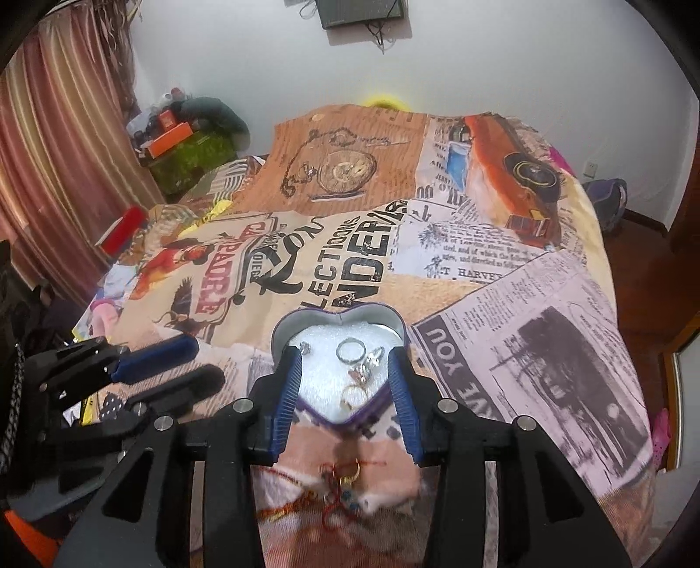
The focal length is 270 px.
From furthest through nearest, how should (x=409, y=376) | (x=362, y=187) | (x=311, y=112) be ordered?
1. (x=311, y=112)
2. (x=362, y=187)
3. (x=409, y=376)

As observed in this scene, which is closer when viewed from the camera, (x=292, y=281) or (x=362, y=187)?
(x=292, y=281)

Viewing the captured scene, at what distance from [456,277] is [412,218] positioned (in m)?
0.143

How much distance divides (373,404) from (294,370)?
7.7cm

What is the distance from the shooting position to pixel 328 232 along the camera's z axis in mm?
323

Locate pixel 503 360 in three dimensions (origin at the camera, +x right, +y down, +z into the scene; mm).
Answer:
(129, 57, 182)

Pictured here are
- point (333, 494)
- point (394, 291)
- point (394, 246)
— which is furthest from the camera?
point (394, 246)

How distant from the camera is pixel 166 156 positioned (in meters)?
1.184

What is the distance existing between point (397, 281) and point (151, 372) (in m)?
0.215

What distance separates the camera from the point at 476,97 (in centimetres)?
93.1

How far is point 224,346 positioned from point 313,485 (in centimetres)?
16.2

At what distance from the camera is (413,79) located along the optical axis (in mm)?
979

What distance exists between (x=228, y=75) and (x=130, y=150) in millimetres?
799

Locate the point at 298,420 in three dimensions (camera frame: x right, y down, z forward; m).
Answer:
(-0.031, 0.096, 0.178)

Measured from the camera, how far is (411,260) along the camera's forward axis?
10.31 inches

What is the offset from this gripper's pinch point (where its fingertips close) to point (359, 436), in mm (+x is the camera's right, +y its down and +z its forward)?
(12, 66, 38)

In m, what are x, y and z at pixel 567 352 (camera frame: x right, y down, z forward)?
(0.189, 0.053, 0.162)

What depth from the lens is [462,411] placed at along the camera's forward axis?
0.244 feet

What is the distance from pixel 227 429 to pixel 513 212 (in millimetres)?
543

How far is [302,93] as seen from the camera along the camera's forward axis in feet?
3.911

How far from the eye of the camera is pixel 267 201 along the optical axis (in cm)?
54.2

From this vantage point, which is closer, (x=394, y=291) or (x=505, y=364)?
(x=505, y=364)

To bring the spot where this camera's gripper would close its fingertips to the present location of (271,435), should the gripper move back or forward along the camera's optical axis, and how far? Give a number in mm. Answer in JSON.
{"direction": "back", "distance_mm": 59}

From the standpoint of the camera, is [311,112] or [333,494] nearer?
[333,494]

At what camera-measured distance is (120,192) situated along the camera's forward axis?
4.040ft

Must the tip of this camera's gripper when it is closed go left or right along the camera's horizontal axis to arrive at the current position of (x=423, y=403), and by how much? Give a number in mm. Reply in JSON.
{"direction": "right", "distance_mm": 27}

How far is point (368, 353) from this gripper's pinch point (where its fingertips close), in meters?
0.062
